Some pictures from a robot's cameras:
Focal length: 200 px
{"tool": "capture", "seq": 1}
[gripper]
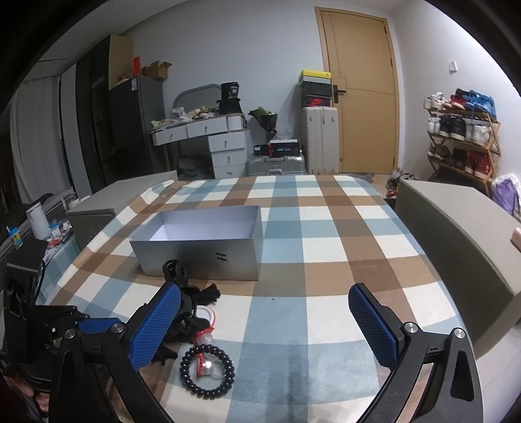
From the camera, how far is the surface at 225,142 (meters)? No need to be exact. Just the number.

1.7

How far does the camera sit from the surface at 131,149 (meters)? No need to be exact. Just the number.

1.7

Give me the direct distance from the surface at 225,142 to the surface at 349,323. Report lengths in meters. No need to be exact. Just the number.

1.8

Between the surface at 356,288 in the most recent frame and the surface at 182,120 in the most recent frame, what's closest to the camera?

surface at 356,288 in the most recent frame

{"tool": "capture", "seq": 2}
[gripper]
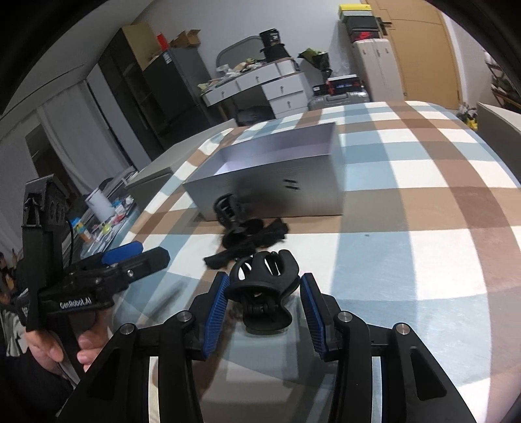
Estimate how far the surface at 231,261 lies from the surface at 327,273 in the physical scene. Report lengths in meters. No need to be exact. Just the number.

0.1

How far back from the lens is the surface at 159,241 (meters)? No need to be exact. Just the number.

0.3

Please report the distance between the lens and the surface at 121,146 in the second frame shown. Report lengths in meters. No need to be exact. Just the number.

2.4

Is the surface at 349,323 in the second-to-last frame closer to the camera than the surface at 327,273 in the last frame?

no

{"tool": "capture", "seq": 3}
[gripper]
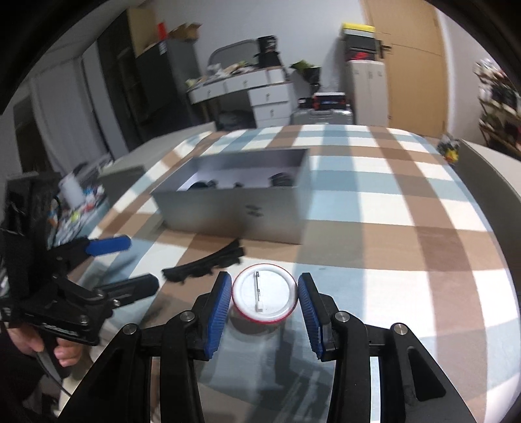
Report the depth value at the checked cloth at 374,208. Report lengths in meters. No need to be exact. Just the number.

0.2

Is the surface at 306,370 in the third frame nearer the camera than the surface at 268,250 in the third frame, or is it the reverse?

surface at 306,370 in the third frame

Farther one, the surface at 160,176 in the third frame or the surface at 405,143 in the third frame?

surface at 160,176 in the third frame

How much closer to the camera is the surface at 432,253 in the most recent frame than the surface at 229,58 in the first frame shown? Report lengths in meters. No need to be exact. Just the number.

1.5

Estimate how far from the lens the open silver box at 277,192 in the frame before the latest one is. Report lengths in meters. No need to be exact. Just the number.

0.2

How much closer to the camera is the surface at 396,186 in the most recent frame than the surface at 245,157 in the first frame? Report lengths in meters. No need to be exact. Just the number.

1.5

